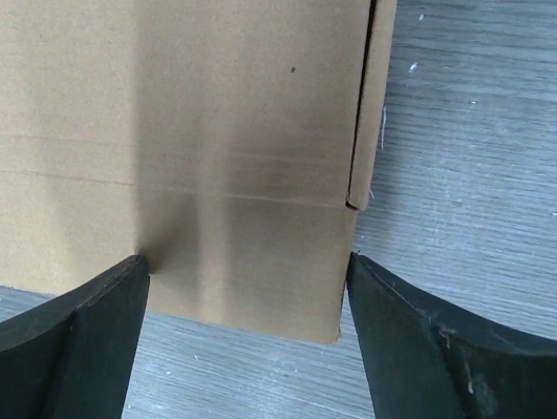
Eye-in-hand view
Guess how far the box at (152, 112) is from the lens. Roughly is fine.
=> Looks like 0.13 metres.
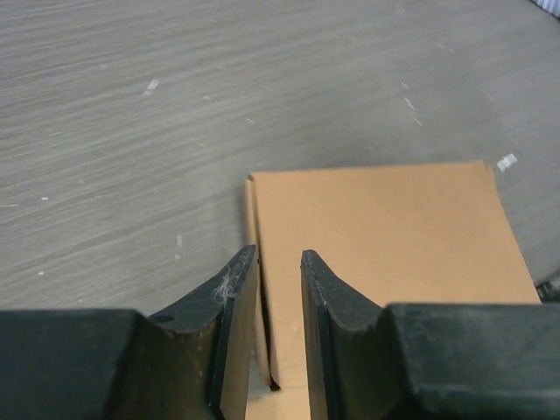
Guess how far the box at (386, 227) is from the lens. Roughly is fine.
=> Looks like 0.31 metres.
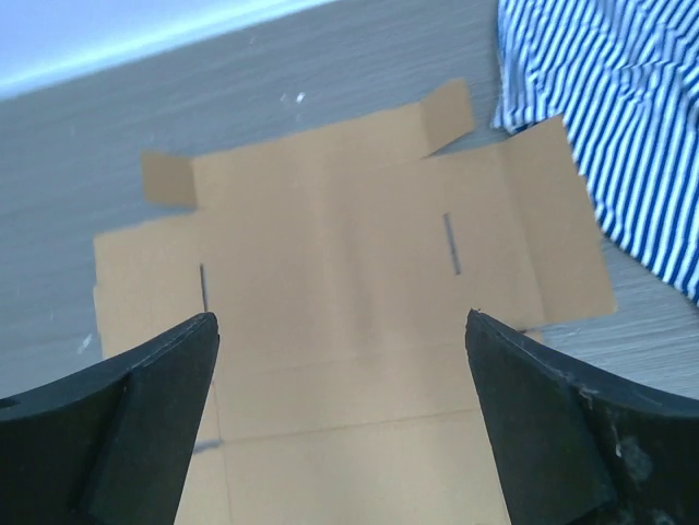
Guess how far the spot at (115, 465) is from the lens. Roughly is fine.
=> Looks like 0.08 metres.
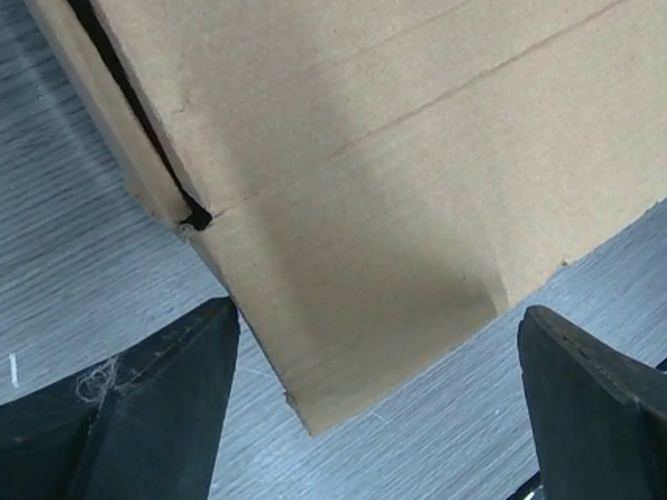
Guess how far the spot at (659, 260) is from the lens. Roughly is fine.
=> Looks like 0.33 metres.
